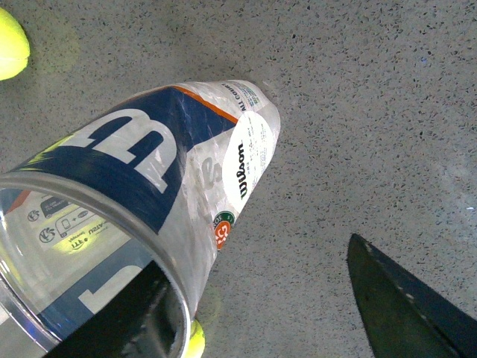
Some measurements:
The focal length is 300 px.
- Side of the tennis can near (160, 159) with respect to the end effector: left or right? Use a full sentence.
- For alignment with the tennis can near (160, 159), the direction of travel is left.
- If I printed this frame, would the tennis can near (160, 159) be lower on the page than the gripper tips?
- No.
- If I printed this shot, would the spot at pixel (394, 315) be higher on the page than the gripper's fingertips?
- No.
